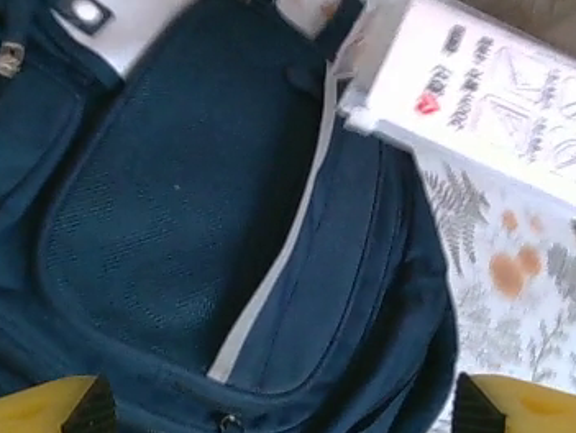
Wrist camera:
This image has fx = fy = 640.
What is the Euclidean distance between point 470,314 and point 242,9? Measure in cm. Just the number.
30.0
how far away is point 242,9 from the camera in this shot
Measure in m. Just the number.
0.405
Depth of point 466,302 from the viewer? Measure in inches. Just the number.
20.7
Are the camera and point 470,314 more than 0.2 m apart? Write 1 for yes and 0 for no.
1
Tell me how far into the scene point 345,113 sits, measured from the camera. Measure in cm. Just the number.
26.4
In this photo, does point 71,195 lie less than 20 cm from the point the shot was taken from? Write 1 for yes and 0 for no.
0
